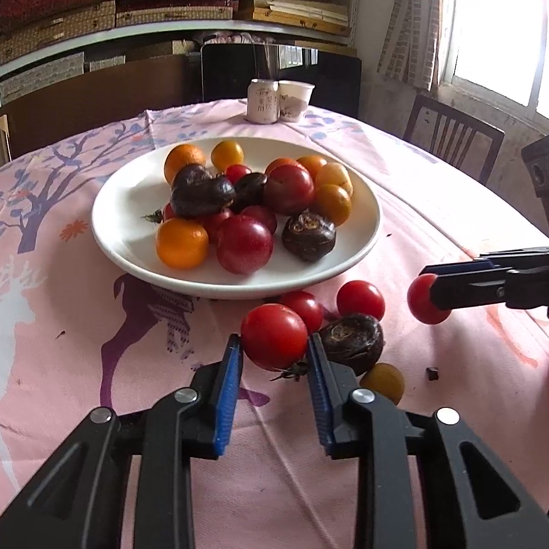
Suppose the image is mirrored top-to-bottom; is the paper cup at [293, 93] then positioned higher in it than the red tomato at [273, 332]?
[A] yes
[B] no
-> [B]
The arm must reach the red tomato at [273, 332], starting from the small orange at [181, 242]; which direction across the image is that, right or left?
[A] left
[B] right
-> [B]
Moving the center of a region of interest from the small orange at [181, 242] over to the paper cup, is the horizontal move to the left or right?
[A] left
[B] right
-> [B]
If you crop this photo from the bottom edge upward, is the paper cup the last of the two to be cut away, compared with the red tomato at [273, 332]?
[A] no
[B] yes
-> [B]
